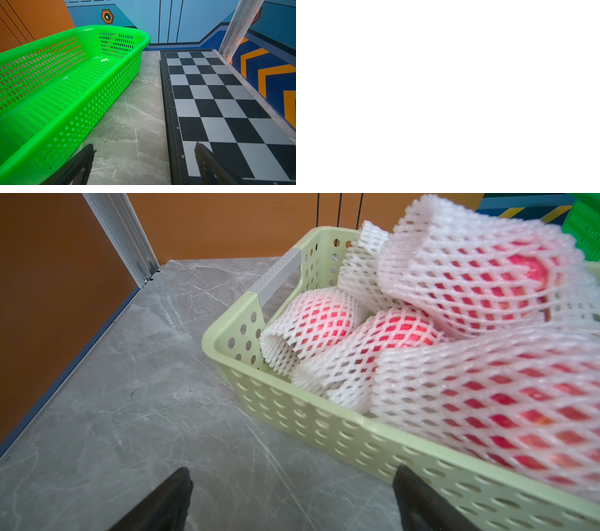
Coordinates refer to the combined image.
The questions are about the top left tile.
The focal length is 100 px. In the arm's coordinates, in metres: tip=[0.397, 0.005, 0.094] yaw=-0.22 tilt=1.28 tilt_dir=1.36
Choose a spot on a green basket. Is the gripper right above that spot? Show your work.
Green basket: pixel (79, 112)
Where the gripper would land: (148, 172)
Error right in the picture ≈ -0.095 m
Error up in the picture ≈ 0.053 m
Picture right, in the arm's axes = (cos(yaw), sin(yaw)) = (cos(-0.22), sin(-0.22)) = (0.976, -0.218)
Picture up, in the arm's axes = (-sin(yaw), cos(yaw)) = (0.218, 0.976)
Move = error right × picture right + error up × picture up = -0.095 × (0.976, -0.218) + 0.053 × (0.218, 0.976) = (-0.081, 0.072) m
New position = tip + move = (0.397, 0.005) + (-0.081, 0.072) = (0.316, 0.077) m
Distance to move = √((-0.081)² + 0.072²) = 0.108 m
Lined up (within 0.02 m)? 0.108 ≥ 0.02, so no
